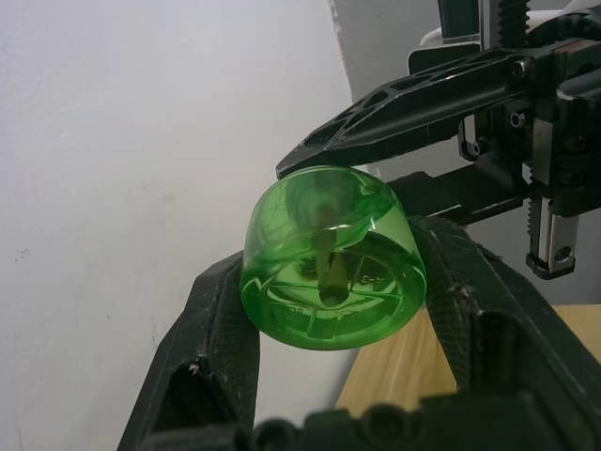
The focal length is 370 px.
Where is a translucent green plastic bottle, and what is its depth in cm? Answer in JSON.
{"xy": [334, 274], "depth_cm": 8.3}
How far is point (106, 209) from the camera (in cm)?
19.7
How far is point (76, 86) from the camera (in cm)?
18.4
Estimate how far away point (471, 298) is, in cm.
6.5
